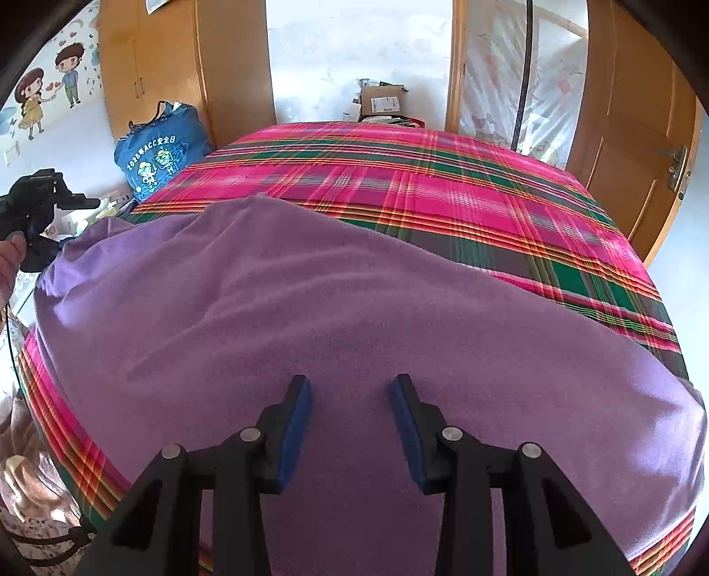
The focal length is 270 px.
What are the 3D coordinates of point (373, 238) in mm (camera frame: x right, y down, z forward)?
(14, -47, 170)

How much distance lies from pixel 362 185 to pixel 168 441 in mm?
286

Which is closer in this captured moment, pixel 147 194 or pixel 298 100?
pixel 147 194

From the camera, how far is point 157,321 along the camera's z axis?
0.151 meters

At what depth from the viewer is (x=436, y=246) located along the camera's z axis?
20.4 cm

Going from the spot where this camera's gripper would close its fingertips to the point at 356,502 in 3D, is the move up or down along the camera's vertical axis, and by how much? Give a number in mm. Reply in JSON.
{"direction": "down", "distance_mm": 40}

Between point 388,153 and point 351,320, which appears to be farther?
point 388,153

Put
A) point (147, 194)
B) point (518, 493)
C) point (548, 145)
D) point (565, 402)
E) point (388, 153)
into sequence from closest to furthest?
point (518, 493)
point (565, 402)
point (388, 153)
point (147, 194)
point (548, 145)

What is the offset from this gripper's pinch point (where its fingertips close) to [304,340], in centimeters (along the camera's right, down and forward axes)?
(-2.5, -2.2, 0.5)

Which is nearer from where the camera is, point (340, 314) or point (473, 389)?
point (473, 389)

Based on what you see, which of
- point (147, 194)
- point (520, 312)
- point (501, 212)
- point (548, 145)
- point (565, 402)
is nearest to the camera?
point (565, 402)

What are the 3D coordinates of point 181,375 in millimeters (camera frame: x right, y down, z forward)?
(-93, 35, 126)

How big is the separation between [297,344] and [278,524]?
0.087 metres

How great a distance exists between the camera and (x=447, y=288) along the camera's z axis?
0.490 feet

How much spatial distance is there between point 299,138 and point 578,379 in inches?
21.20

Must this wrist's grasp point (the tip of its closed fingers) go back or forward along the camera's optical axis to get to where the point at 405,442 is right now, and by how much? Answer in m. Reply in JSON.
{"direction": "back", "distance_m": 0.040}

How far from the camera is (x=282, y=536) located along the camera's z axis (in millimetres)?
81

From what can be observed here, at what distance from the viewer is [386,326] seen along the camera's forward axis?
0.136 metres

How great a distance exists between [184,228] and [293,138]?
338 millimetres

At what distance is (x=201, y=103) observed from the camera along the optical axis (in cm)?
71.7

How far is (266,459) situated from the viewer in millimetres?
69

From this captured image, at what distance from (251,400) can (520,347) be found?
141mm

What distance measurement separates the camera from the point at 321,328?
0.452ft

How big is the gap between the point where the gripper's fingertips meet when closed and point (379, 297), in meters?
0.049

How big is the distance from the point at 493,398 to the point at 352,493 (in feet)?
0.253

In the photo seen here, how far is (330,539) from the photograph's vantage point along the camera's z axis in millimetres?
80

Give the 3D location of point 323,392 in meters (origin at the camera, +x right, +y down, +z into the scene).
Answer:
(-0.013, 0.037, 0.119)
